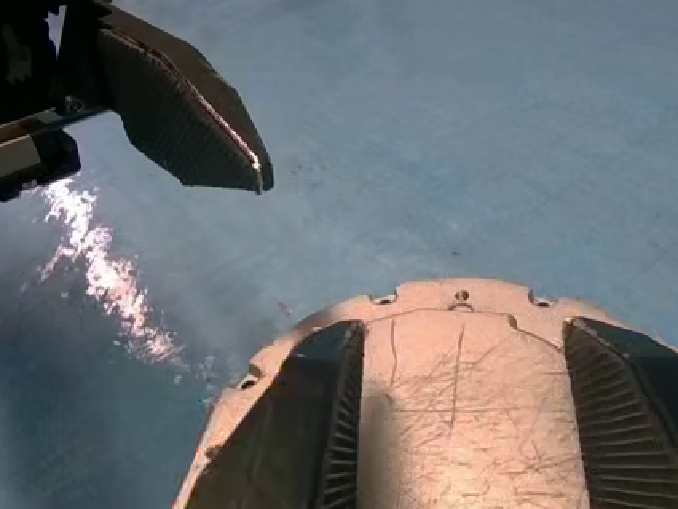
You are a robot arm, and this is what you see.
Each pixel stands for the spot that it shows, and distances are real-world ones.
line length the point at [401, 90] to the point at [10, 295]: 19.4 centimetres
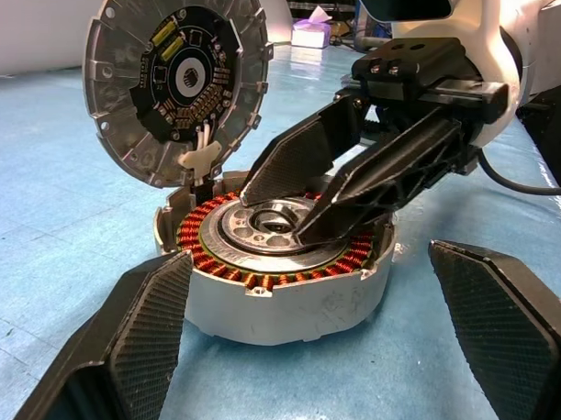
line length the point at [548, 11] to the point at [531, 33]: 1.2 centimetres
